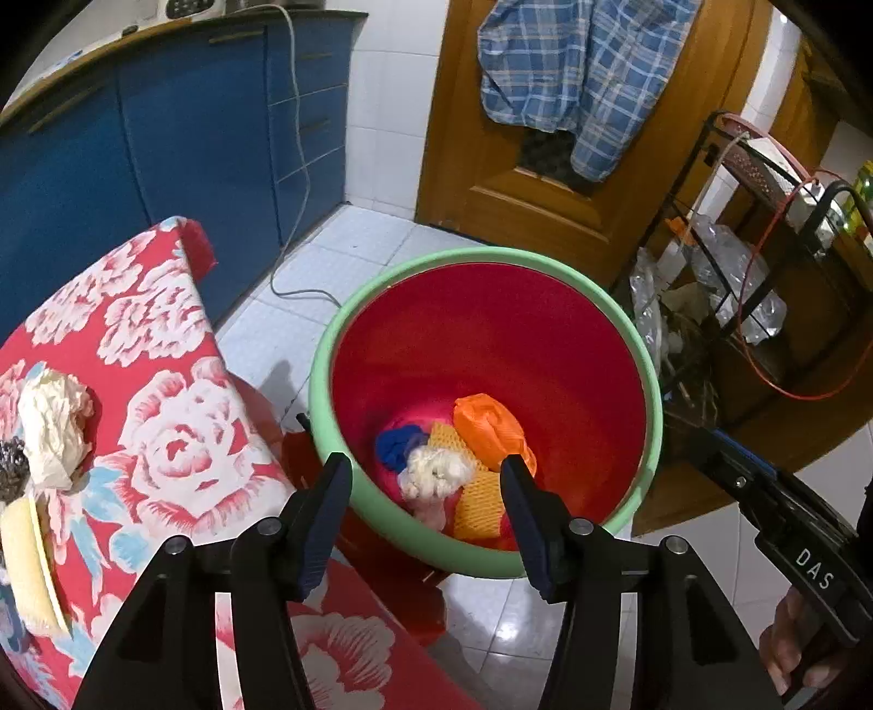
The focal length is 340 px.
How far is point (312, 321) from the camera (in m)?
0.874
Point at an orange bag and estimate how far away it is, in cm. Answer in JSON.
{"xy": [486, 426], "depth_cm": 40.0}
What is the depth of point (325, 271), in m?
0.981
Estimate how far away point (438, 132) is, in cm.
85.1
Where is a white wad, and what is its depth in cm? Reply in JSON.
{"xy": [437, 470], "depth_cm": 36.2}
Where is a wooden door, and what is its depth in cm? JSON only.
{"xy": [491, 181], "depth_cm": 94.2}
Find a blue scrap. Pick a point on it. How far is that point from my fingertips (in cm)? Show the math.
Where the fingertips would meet: at (428, 461), depth ≈ 13.1 cm
Blue scrap: at (396, 445), depth ≈ 38.1 cm
Ahead = object depth - fingertip depth = 38.1 - 13.1 = 25.0 cm
Right of the fingertips ≈ -3.7 cm
Down from the fingertips ≈ 4.9 cm
Straight-line distance = √(ahead² + right² + down²) = √(25.0² + (-3.7)² + 4.9²) = 25.7 cm
